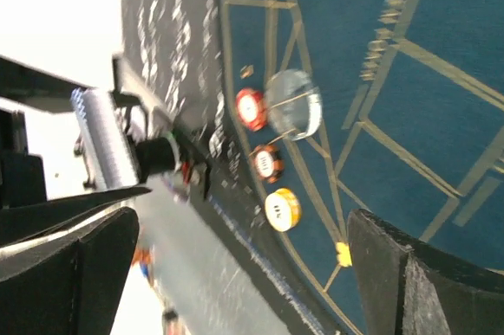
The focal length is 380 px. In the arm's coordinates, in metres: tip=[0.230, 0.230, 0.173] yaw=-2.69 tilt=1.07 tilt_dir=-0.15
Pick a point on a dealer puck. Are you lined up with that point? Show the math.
Dealer puck: at (281, 202)
Going straight down, the gripper lands at: (453, 150)
Error right in the image ≈ -0.157 m
Error up in the image ≈ -0.092 m
Image right, in the arm's axes = (cos(yaw), sin(yaw)) = (cos(-2.69), sin(-2.69)) = (-0.900, -0.436)
Image up, in the arm's axes = (-sin(yaw), cos(yaw)) = (0.436, -0.900)
Move = error right × image right + error up × image up = -0.157 × (-0.900, -0.436) + (-0.092) × (0.436, -0.900) = (0.101, 0.151) m
Goal = tip + move = (0.230, 0.230) + (0.101, 0.151) = (0.331, 0.381) m
Length of the move = √(0.101² + 0.151²) = 0.182 m
Lined up (within 0.02 m)? 0.182 ≥ 0.02, so no
